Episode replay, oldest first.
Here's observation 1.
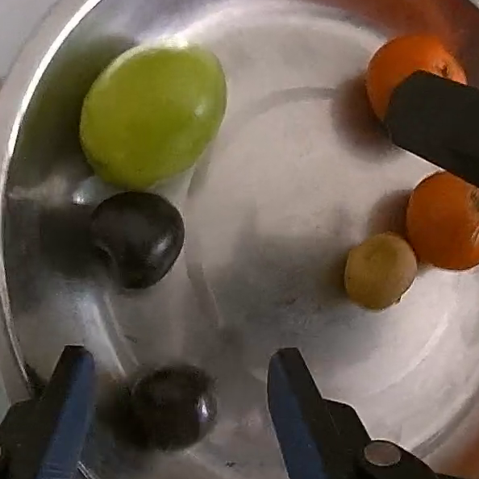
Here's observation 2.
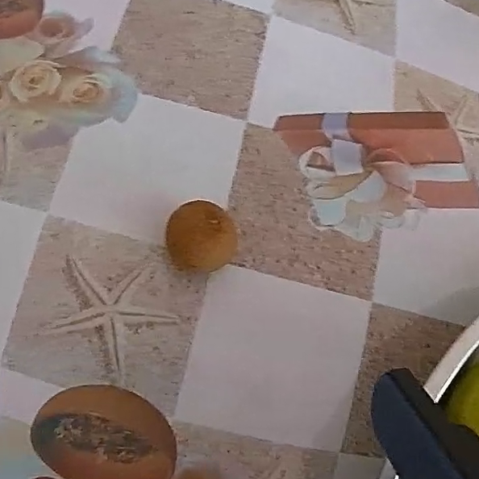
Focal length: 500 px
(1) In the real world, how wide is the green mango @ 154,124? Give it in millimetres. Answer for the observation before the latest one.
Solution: It measures about 37mm.
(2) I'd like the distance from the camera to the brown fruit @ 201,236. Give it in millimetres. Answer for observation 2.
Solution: About 170mm from the camera.
